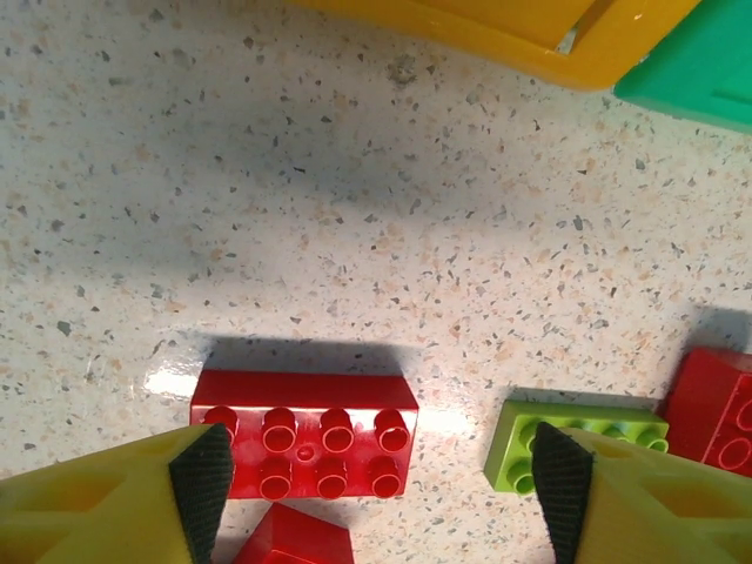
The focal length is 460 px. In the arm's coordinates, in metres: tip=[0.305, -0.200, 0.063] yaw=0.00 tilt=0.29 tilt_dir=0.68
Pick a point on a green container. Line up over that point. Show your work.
Green container: at (696, 76)
Where the gripper would land: (344, 343)
Error right in the image ≈ 0.070 m
Error up in the image ≈ 0.073 m
Image right, in the arm's axes = (cos(yaw), sin(yaw)) = (cos(0.00), sin(0.00)) = (1.000, 0.000)
Image up, in the arm's axes = (-sin(yaw), cos(yaw)) = (0.000, 1.000)
Move = error right × image right + error up × image up = 0.070 × (1.000, 0.000) + 0.073 × (0.000, 1.000) = (0.070, 0.073) m
New position = tip + move = (0.305, -0.200) + (0.070, 0.073) = (0.375, -0.127) m
Distance to move = √(0.070² + 0.073²) = 0.101 m
Lined up before moving (within 0.02 m)? 0.101 ≥ 0.02, so no
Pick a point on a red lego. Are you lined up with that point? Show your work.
Red lego: at (311, 435)
Where the gripper would land: (344, 343)
Error right in the image ≈ -0.013 m
Error up in the image ≈ -0.020 m
Image right, in the arm's axes = (cos(yaw), sin(yaw)) = (cos(0.00), sin(0.00)) = (1.000, 0.000)
Image up, in the arm's axes = (-sin(yaw), cos(yaw)) = (0.000, 1.000)
Move = error right × image right + error up × image up = -0.013 × (1.000, 0.000) + (-0.020) × (0.000, 1.000) = (-0.013, -0.020) m
New position = tip + move = (0.305, -0.200) + (-0.013, -0.020) = (0.292, -0.220) m
Distance to move = √((-0.013)² + (-0.020)²) = 0.024 m
Lined up (within 0.02 m)? 0.024 ≥ 0.02, so no
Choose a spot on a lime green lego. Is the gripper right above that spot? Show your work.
Lime green lego: at (508, 470)
Where the gripper would land: (344, 343)
Error right in the image ≈ 0.054 m
Error up in the image ≈ -0.050 m
Image right, in the arm's axes = (cos(yaw), sin(yaw)) = (cos(0.00), sin(0.00)) = (1.000, 0.000)
Image up, in the arm's axes = (-sin(yaw), cos(yaw)) = (0.000, 1.000)
Move = error right × image right + error up × image up = 0.054 × (1.000, 0.000) + (-0.050) × (0.000, 1.000) = (0.054, -0.050) m
New position = tip + move = (0.305, -0.200) + (0.054, -0.050) = (0.359, -0.250) m
Distance to move = √(0.054² + (-0.050)²) = 0.074 m
Lined up (within 0.02 m)? 0.074 ≥ 0.02, so no
